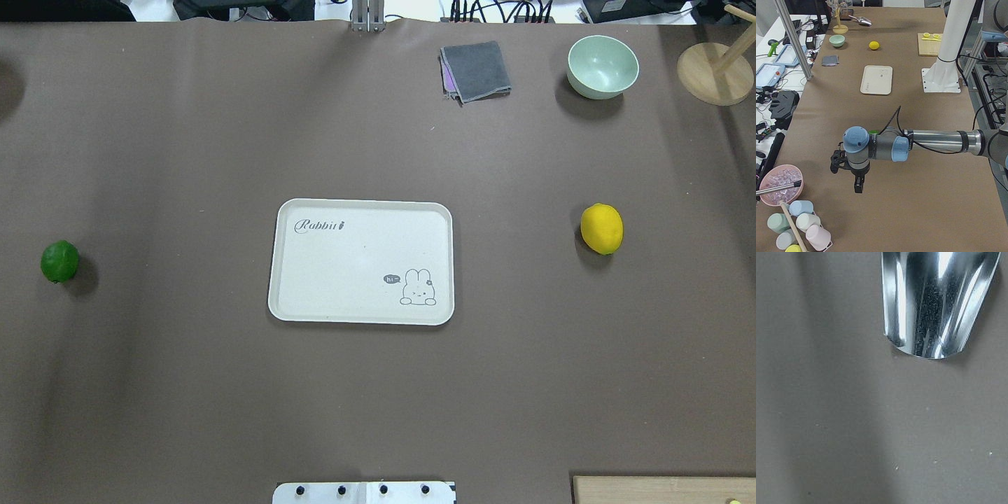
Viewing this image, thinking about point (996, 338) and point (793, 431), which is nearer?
point (996, 338)

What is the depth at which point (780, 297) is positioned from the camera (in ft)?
1.26

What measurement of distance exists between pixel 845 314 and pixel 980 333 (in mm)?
123

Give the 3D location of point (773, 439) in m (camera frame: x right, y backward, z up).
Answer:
(-0.099, -0.388, -0.056)

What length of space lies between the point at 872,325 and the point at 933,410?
95 millimetres

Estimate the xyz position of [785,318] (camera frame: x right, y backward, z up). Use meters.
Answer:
(-0.088, -0.383, 0.055)

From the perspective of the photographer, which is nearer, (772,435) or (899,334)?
(899,334)

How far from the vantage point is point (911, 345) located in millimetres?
358

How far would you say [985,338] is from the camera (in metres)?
0.36

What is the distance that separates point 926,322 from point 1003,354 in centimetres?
7.5

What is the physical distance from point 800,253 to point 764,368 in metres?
0.11

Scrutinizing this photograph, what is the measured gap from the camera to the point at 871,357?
14.75 inches

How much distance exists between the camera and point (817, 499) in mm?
385

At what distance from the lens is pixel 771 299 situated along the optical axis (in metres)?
0.38

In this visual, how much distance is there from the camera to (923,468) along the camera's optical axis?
0.37 metres

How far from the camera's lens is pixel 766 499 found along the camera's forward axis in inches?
15.38

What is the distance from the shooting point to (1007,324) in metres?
0.36

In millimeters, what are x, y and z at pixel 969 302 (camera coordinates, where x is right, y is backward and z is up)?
(73, -340, 64)

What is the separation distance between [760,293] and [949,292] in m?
0.17

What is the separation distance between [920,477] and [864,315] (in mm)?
155
